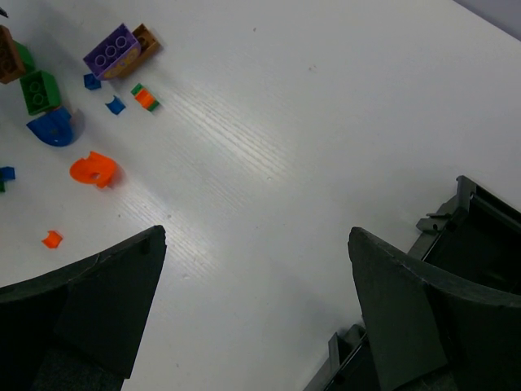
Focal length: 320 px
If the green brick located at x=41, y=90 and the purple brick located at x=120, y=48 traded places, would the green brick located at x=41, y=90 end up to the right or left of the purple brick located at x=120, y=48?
right
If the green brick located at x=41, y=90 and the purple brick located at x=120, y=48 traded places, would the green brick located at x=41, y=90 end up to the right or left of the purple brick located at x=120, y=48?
right
